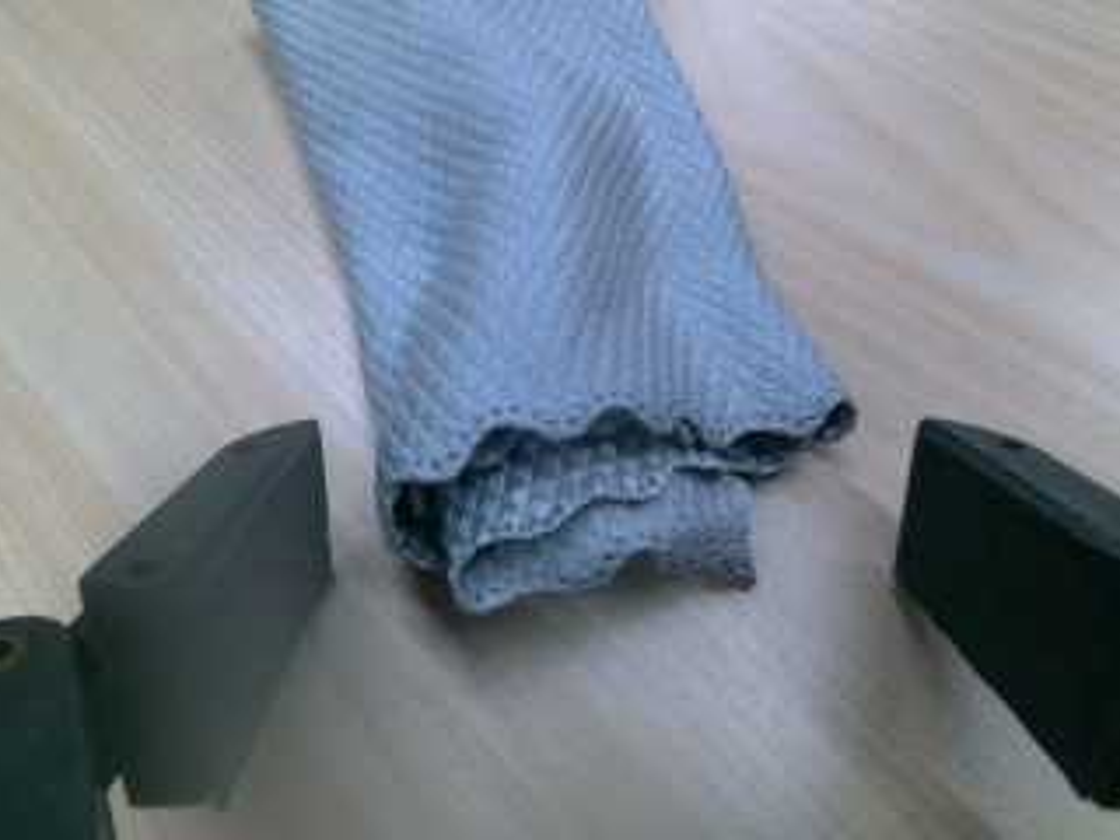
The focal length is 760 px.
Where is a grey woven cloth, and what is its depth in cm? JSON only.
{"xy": [600, 379], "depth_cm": 9.1}
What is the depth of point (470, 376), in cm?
8.9
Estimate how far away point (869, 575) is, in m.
0.105
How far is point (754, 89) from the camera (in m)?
0.153
